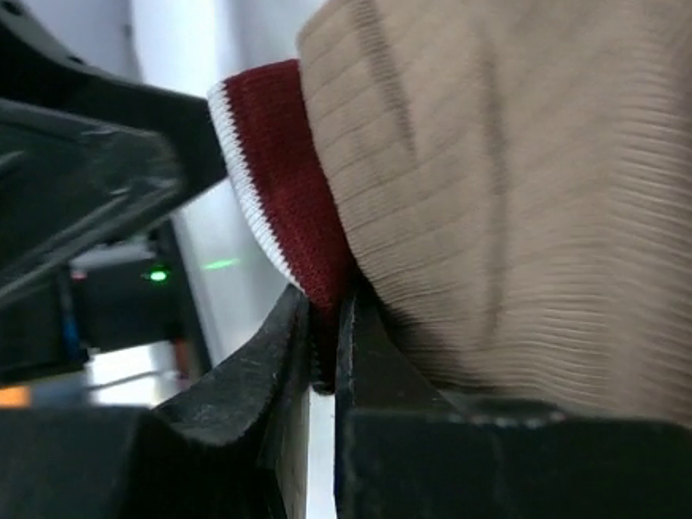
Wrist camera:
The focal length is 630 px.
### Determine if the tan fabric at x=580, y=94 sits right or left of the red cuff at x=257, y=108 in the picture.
Right.

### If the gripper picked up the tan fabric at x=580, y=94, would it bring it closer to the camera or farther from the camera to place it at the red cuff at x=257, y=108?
Farther.

